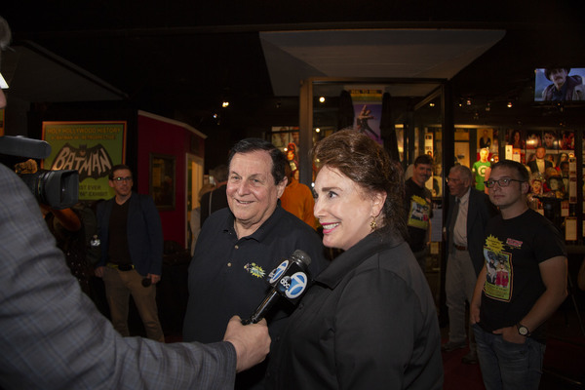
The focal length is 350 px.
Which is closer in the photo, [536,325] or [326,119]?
[536,325]

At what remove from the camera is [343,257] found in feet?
3.84

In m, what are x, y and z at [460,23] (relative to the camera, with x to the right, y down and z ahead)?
(1.97, -2.00, 4.14)

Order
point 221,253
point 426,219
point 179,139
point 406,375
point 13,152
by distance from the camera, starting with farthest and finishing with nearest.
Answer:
point 179,139 > point 426,219 > point 221,253 > point 406,375 > point 13,152

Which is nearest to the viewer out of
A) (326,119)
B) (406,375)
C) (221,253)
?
(406,375)

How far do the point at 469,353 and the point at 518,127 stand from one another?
21.3 ft

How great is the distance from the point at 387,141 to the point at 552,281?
3.25 m

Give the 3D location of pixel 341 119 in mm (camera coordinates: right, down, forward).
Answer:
(685, -1051, 4926)

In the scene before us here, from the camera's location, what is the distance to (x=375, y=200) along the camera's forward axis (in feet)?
4.21

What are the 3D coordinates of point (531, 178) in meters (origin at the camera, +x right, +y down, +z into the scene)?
(5.37, -0.36, 7.94)

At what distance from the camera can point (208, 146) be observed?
12414 mm

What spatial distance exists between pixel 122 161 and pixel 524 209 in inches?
265

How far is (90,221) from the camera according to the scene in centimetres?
355

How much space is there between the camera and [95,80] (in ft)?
21.4

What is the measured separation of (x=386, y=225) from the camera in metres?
1.26

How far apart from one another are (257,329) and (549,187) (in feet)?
30.0

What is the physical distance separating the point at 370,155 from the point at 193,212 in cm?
506

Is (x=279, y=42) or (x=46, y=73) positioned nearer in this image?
(x=279, y=42)

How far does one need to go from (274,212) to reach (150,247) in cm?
247

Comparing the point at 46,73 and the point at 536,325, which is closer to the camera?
the point at 536,325

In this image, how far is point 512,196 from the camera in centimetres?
227

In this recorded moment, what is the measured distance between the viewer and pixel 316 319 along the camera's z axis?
1126 millimetres

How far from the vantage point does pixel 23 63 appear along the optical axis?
5.41 m
